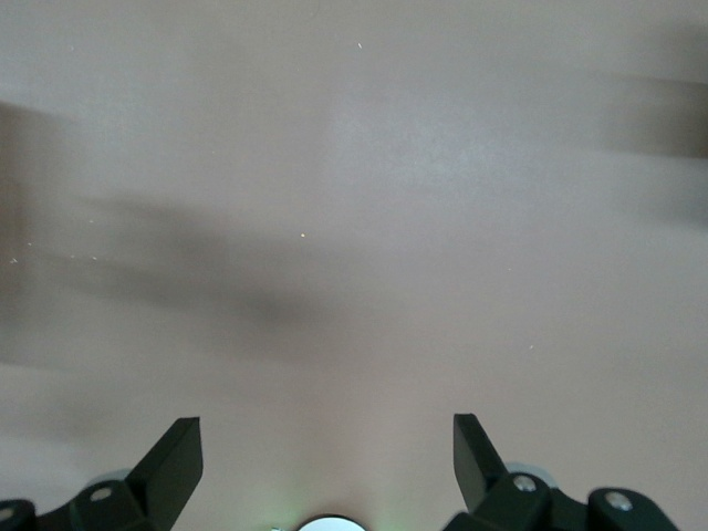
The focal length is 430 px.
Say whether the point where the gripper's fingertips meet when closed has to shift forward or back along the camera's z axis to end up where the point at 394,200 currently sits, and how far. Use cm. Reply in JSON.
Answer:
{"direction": "forward", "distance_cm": 45.9}

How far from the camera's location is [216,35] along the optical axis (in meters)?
0.583

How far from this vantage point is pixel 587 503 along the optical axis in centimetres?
10.4

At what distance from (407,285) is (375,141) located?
217 mm

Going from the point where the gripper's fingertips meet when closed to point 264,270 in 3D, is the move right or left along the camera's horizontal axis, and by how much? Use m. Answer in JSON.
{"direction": "left", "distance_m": 0.127}

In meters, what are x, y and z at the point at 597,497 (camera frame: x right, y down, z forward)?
(0.055, 0.053, 0.097)

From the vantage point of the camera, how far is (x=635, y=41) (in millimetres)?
582

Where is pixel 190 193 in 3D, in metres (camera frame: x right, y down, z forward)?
(-0.242, -0.108, 0.622)

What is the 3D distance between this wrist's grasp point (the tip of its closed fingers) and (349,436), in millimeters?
568

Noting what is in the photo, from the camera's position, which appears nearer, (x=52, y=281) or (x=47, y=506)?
(x=52, y=281)

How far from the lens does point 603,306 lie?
649mm

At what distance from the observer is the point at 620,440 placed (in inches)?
27.14

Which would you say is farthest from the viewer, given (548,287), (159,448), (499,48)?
(548,287)

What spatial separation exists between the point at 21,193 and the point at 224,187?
299 mm

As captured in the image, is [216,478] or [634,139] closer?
[634,139]

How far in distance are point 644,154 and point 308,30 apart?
0.507m

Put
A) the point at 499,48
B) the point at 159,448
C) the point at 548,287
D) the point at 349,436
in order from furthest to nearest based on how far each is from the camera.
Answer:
the point at 349,436
the point at 548,287
the point at 499,48
the point at 159,448

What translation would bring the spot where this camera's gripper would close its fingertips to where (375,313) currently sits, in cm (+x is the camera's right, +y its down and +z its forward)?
(3.9, 1.1, 48.9)

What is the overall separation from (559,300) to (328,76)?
47.2 centimetres

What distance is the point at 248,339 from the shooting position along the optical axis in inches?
26.02

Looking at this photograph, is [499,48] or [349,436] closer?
[499,48]

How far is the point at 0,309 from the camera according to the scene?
654 millimetres

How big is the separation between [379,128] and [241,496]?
0.630 meters

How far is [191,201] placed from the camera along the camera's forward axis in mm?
624

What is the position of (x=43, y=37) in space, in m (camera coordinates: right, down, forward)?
(-0.429, -0.316, 0.583)

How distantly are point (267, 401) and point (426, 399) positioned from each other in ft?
0.830

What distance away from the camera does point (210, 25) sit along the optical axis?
1.906 ft
